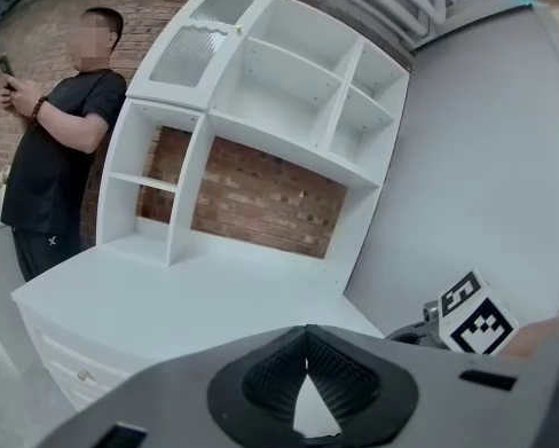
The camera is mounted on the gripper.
### Given the point at <418, 115> and the point at <243, 309>, return the one farther from the camera.
point at <418, 115>

### Of the point at <339, 248> and the point at <196, 96>, is the latter farther from the camera? Return a boolean.
false

### Which object lies further away from the lens, the point at <237, 160> or the point at <266, 139>?
point at <237, 160>

### what depth is the point at <409, 321> at
Use cm.
61.8

### Q: distance between the point at <266, 139> and the point at <418, 115>? Use cm.
105.0

